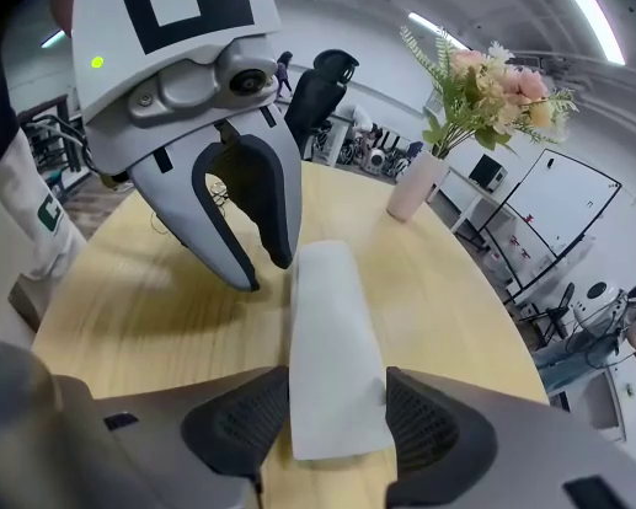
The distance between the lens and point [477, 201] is 2057 millimetres.
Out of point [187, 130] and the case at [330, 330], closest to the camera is point [187, 130].
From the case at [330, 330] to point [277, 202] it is 102 millimetres.
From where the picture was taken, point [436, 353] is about 148 millimetres away.
